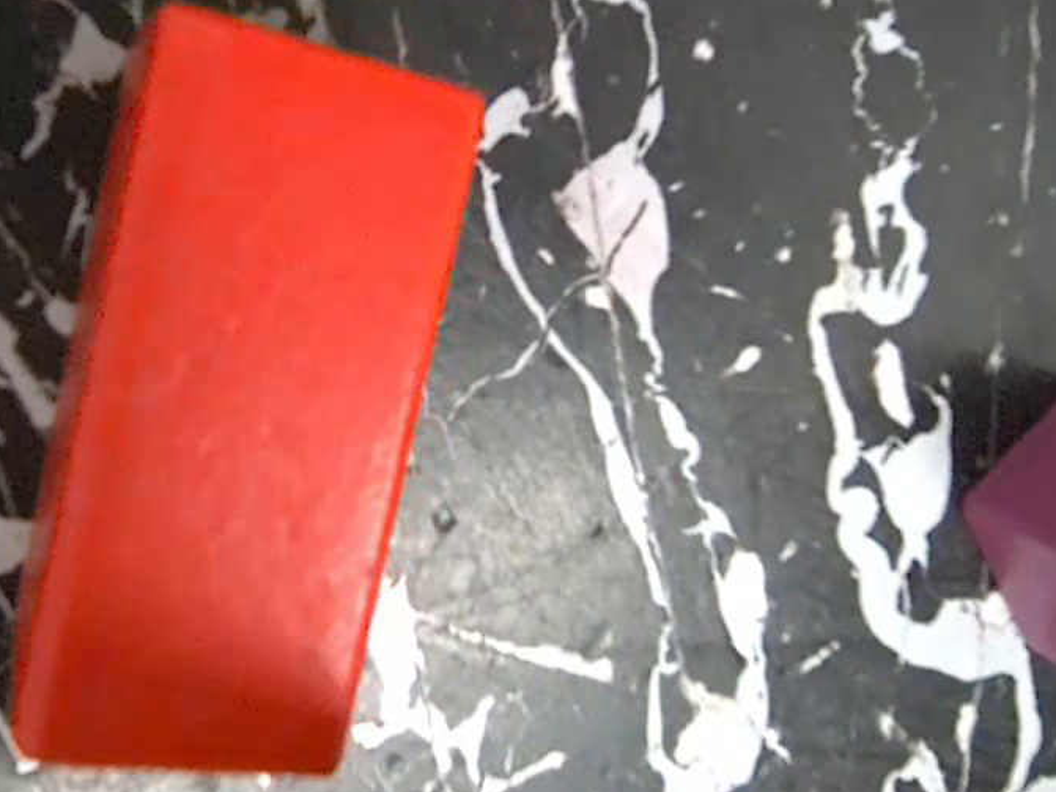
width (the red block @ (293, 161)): 1.1 in
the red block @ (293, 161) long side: 2.2 in
